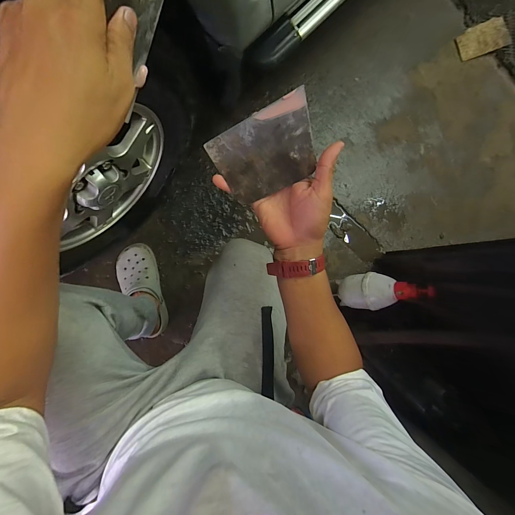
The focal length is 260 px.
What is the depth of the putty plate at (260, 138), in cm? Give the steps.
Endpoints: (206, 153), (306, 95)
True size ≈ 15.0 cm
Size in the image = √((306 - 206)² + (153 - 95)²) = 116 px
Distance = focal length × true size / size in the image = 260 × 15.0 / 116 = 33.6 cm
